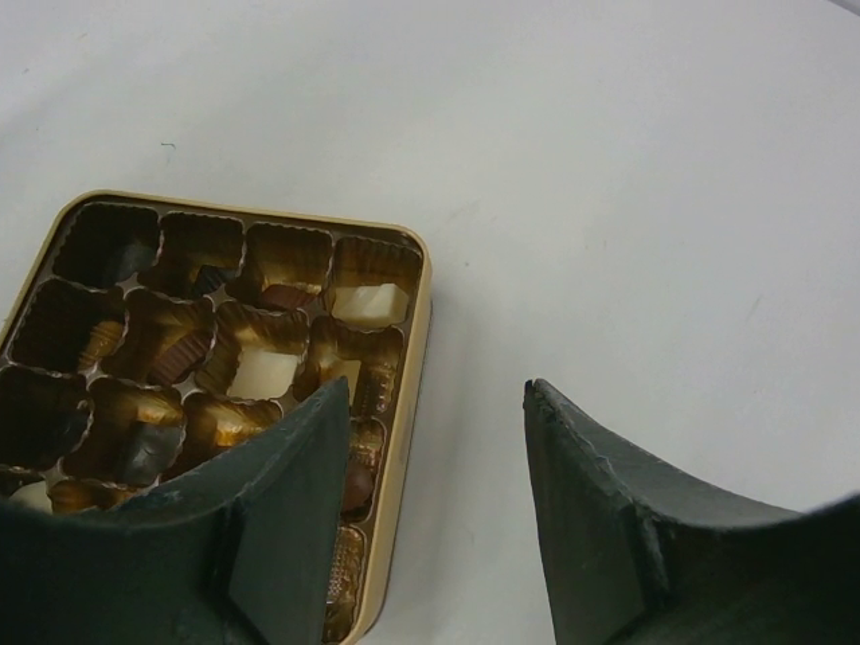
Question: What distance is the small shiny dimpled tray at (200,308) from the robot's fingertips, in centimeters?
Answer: Roughly 16.1 cm.

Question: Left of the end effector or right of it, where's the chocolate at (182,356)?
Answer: Left, I think.

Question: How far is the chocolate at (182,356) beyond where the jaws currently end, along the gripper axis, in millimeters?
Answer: Roughly 77 mm.

